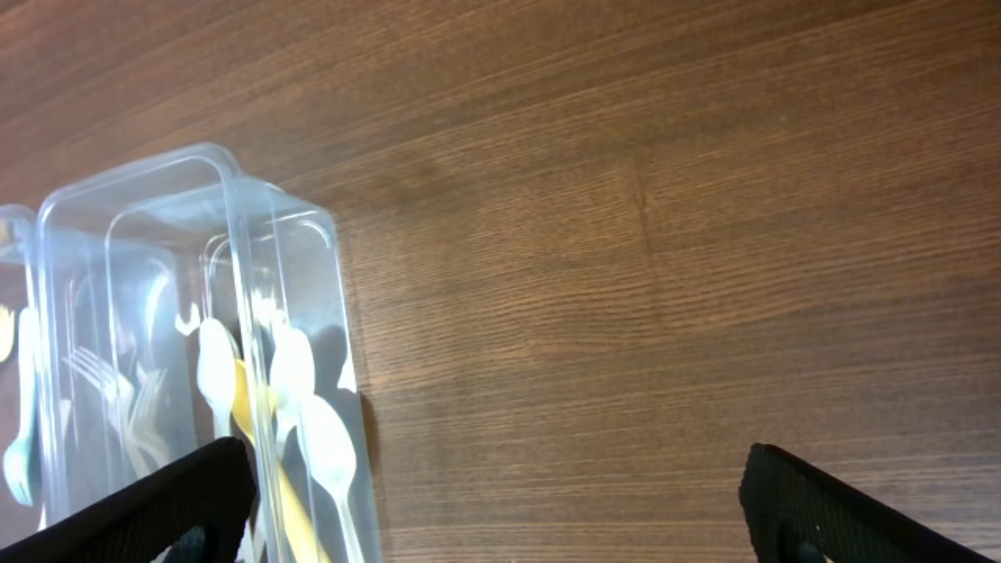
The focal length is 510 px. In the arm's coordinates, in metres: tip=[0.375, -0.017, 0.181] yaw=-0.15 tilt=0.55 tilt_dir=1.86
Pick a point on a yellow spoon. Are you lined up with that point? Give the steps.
Yellow spoon: pixel (304, 538)
Going straight down, the gripper lands at: (584, 364)
Gap right in the picture ≈ -0.170 m
Gap up in the picture ≈ -0.113 m
Picture right, in the arm's axes = (cos(yaw), sin(yaw)) = (cos(-0.15), sin(-0.15)) = (0.989, -0.149)
Picture up, in the arm's axes = (-sin(yaw), cos(yaw)) = (0.149, 0.989)
Move = gap right × picture right + gap up × picture up = -0.170 × (0.989, -0.149) + (-0.113) × (0.149, 0.989) = (-0.185, -0.086) m
New position = tip + move = (0.375, -0.017) + (-0.185, -0.086) = (0.190, -0.103) m
Distance to move = √((-0.185)² + (-0.086)²) = 0.204 m
Lined up (within 0.02 m)? 0.204 ≥ 0.02, so no
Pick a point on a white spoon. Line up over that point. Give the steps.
White spoon: pixel (324, 438)
Going straight down, the gripper lands at: (584, 364)
Gap right in the picture ≈ -0.154 m
Gap up in the picture ≈ -0.049 m
Picture right, in the arm's axes = (cos(yaw), sin(yaw)) = (cos(-0.15), sin(-0.15)) = (0.989, -0.149)
Picture up, in the arm's axes = (-sin(yaw), cos(yaw)) = (0.149, 0.989)
Move = gap right × picture right + gap up × picture up = -0.154 × (0.989, -0.149) + (-0.049) × (0.149, 0.989) = (-0.160, -0.026) m
New position = tip + move = (0.375, -0.017) + (-0.160, -0.026) = (0.215, -0.043) m
Distance to move = √((-0.160)² + (-0.026)²) = 0.162 m
Lined up before the move (within 0.02 m)? 0.162 ≥ 0.02, so no
